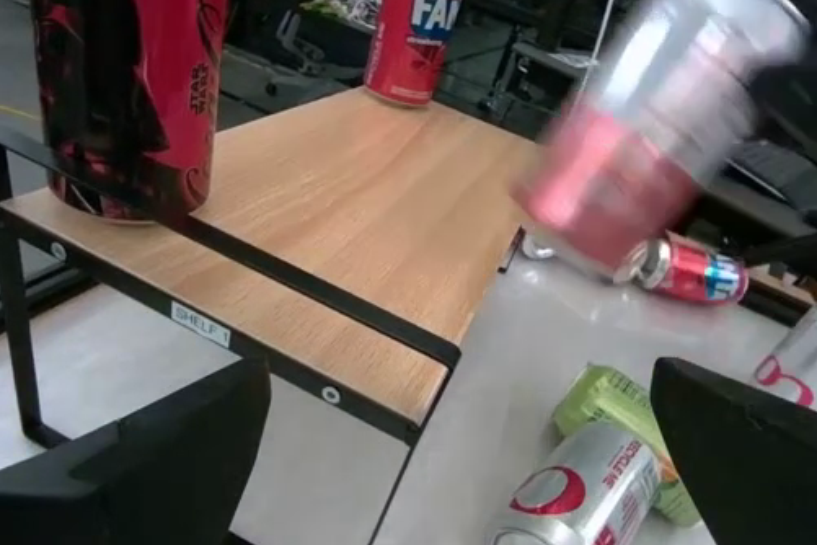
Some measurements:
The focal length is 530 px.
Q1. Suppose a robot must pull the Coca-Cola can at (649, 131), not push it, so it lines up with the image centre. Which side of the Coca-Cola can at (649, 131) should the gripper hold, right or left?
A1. left

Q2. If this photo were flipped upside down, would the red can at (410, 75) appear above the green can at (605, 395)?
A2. no

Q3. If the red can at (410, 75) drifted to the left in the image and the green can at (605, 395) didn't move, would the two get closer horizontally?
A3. no

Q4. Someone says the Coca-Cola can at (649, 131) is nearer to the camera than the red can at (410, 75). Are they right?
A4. yes

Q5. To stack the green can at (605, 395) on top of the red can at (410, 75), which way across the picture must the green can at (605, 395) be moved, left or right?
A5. left

